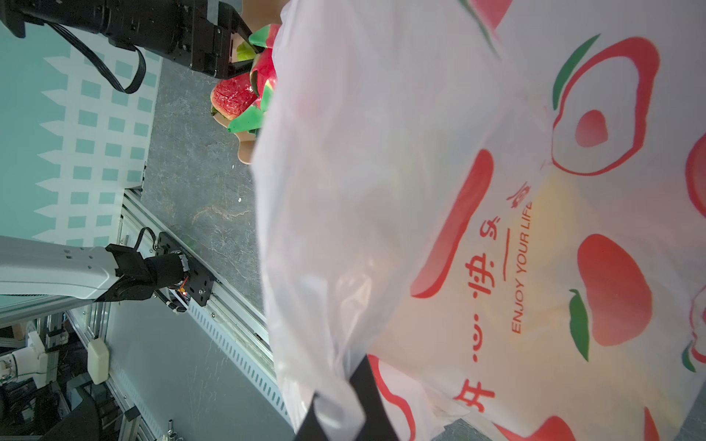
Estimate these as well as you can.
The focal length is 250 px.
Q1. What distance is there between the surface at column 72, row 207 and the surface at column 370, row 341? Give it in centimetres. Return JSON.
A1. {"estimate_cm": 84.2}

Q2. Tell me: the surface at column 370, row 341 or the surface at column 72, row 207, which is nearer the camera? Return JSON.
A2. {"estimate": "surface at column 370, row 341"}

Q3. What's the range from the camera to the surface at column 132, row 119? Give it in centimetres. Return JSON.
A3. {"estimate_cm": 62.1}

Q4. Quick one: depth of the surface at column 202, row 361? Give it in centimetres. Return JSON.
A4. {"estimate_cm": 52.8}

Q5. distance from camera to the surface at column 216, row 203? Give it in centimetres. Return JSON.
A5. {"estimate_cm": 48.6}

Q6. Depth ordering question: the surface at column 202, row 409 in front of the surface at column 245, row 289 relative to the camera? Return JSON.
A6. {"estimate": false}

